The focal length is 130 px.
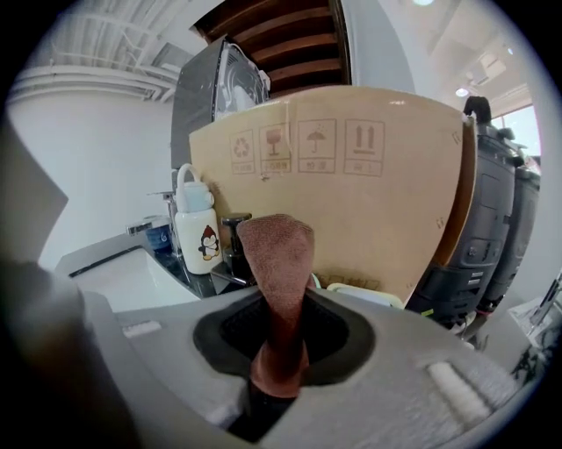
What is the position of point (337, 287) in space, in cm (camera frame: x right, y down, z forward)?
(8.4, 10.9, 19.3)

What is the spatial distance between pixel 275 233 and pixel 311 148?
0.129 m

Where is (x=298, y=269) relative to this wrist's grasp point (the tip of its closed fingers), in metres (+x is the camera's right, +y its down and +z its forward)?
(0.016, -0.018, -0.018)

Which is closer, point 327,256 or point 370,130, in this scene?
point 370,130

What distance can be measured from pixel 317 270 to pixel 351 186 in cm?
15.7

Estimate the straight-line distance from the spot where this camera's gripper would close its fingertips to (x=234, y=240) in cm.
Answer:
8.8

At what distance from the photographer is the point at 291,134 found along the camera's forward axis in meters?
0.162

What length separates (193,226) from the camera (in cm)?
21.9

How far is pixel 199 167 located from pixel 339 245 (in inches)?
12.73

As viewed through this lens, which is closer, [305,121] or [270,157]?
[305,121]

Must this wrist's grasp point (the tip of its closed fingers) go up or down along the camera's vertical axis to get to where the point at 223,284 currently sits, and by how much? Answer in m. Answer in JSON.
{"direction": "down", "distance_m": 0.035}

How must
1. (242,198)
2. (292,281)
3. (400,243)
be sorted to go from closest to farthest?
(292,281), (400,243), (242,198)

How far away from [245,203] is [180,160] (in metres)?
0.821

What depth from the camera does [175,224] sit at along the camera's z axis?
0.280 metres

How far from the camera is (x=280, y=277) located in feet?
0.270

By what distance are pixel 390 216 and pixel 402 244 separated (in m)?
0.053

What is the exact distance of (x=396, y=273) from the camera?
178 millimetres

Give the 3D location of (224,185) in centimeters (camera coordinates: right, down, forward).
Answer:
(-12.0, -6.8, 24.1)

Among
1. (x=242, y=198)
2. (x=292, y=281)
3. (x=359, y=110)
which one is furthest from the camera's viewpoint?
(x=242, y=198)

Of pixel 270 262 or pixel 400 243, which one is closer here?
pixel 270 262

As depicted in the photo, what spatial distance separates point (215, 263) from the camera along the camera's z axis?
0.255 meters

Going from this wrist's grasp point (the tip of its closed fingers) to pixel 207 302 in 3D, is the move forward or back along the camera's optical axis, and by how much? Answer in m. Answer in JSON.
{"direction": "back", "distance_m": 0.042}

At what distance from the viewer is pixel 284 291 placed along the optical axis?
79 mm

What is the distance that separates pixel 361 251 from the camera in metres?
0.188

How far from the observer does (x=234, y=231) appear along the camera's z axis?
16.3 centimetres

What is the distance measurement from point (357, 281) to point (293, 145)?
0.823 feet

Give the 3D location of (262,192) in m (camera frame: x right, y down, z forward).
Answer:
(-0.037, -0.046, 0.213)
